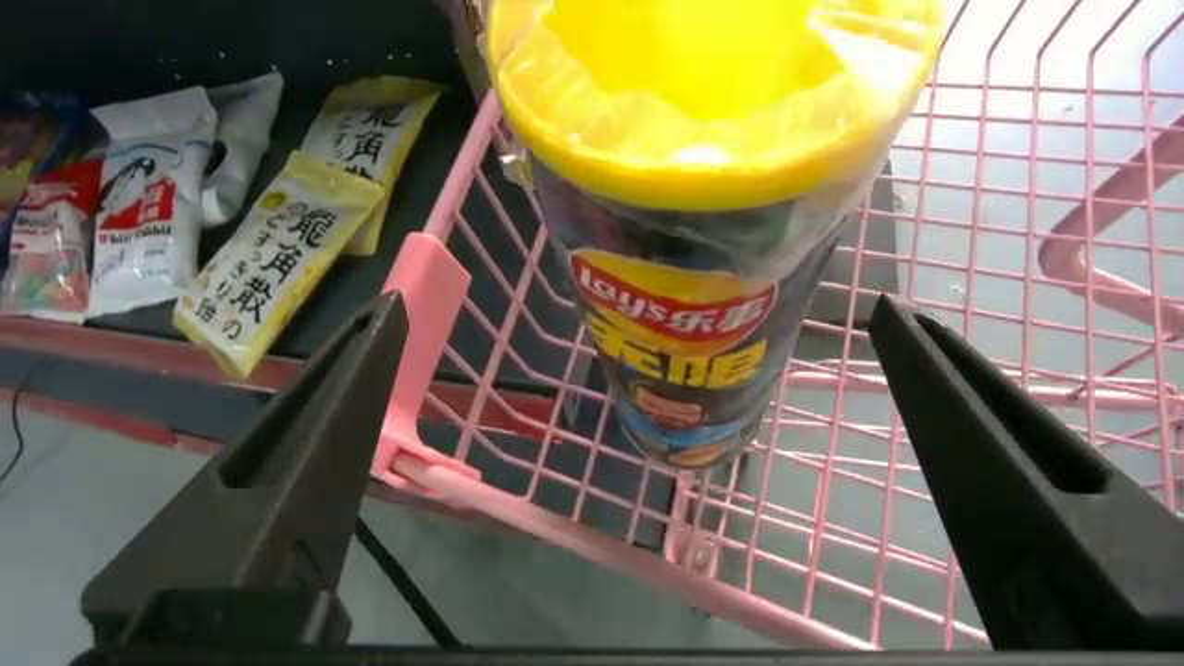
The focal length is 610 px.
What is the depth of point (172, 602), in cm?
6.0
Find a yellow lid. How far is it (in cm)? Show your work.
Position in the image: (700, 104)
Endpoints: (502, 105), (911, 105)
Apparent span = 911 - 502 = 409 px
Real span ≈ 5.5 cm
Depth = focal length · real span / apparent span = 610 · 5.5 / 409 = 8.2 cm
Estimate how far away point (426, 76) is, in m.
0.563
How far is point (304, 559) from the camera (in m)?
0.077
